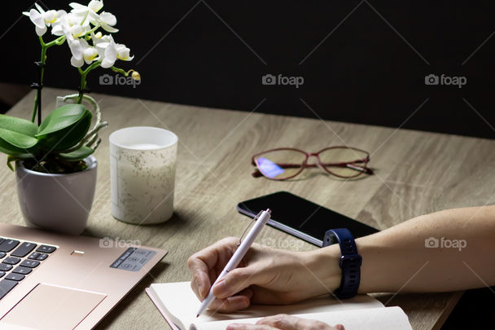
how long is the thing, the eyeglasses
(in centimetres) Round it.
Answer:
13
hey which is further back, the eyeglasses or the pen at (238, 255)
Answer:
eyeglasses
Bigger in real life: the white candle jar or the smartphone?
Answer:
smartphone
